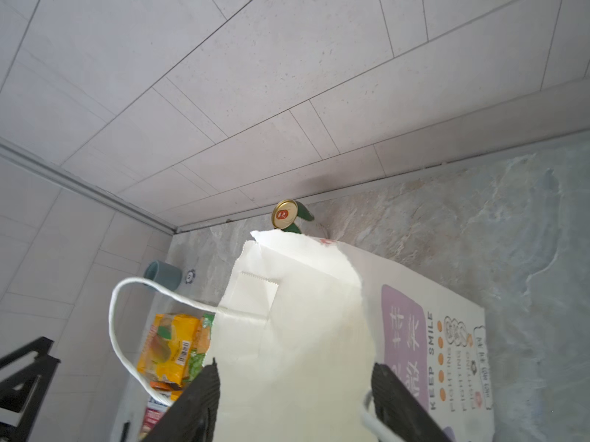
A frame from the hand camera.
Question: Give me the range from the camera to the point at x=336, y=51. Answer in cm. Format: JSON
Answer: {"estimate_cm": 32.4}

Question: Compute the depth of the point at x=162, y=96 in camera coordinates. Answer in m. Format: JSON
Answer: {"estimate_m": 0.417}

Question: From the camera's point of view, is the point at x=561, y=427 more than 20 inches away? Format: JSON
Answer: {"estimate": false}

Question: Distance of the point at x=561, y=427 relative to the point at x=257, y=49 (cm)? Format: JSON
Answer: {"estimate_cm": 52.6}

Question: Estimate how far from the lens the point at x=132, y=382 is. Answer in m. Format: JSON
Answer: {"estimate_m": 0.645}

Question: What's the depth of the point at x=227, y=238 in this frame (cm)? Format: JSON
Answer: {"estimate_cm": 67.5}

